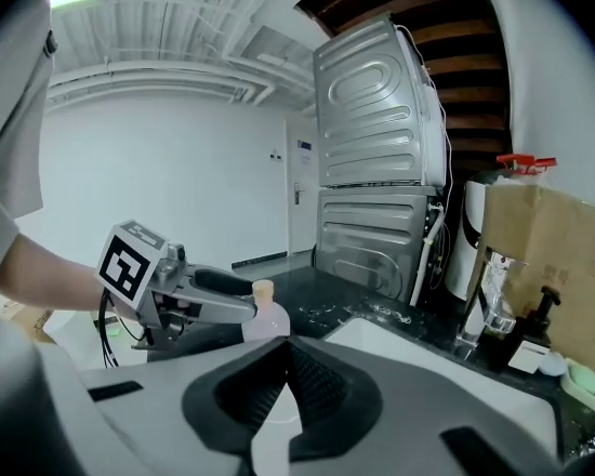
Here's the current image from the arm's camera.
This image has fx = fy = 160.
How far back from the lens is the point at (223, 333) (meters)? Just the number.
0.248
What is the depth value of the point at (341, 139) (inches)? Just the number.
26.6
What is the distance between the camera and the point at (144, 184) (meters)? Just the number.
1.274
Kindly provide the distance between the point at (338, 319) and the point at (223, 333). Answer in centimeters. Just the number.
21.9
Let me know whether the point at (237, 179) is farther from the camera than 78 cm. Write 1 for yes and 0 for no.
1
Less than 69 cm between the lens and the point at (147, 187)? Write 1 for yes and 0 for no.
0
